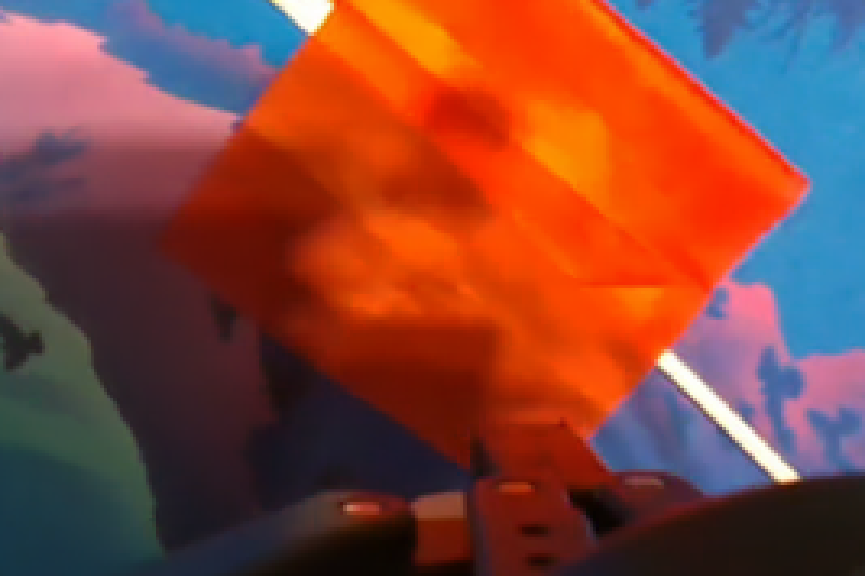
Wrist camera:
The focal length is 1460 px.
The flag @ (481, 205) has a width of 14 cm.
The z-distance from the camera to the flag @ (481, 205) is 43 cm.
